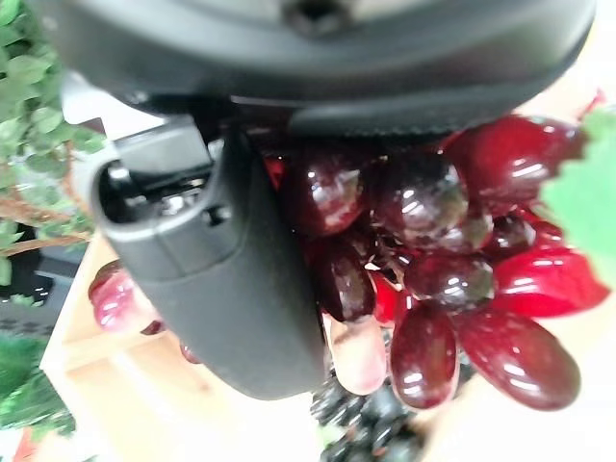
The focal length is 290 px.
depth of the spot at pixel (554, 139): 6.7 cm
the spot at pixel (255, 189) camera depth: 6.2 cm
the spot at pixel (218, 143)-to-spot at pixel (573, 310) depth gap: 3.2 cm
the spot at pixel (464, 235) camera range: 8.0 cm
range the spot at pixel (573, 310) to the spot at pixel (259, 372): 9.6 cm
